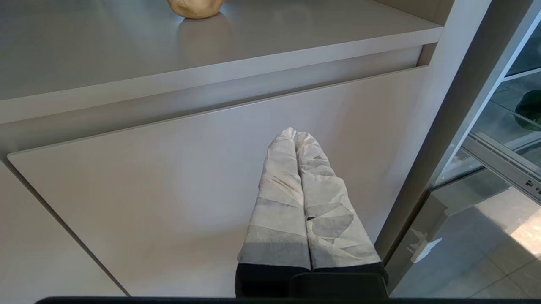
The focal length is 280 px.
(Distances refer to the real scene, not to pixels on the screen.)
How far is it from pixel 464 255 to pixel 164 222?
0.976m

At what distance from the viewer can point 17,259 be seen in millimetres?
304

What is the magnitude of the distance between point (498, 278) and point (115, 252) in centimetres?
164.6

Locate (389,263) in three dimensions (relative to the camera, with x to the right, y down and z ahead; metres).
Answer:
(0.322, 0.295, 0.752)

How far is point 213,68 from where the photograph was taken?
0.844 ft

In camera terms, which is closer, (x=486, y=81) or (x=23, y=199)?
(x=23, y=199)

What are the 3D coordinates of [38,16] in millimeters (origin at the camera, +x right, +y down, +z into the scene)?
(-287, -172, 336)

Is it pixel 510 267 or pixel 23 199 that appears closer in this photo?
pixel 23 199

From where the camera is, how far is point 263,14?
0.348 meters

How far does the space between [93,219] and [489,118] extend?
2.032 feet

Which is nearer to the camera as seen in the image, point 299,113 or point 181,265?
point 299,113

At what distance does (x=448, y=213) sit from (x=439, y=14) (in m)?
0.369

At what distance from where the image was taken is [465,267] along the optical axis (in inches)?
45.33

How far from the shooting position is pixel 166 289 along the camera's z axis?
46.5 centimetres

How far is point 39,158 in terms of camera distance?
0.244 m

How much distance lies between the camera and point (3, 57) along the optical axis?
25.5 cm

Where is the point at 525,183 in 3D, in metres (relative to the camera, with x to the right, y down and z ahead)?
(0.415, 0.045, 0.447)

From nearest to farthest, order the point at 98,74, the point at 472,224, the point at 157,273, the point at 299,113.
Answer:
1. the point at 98,74
2. the point at 299,113
3. the point at 157,273
4. the point at 472,224

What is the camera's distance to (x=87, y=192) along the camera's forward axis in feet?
0.937

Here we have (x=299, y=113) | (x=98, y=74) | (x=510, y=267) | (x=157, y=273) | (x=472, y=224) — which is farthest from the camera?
(x=510, y=267)

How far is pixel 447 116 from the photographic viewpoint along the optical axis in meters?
0.453

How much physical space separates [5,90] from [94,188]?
0.113 meters

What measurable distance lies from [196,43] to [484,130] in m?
0.514
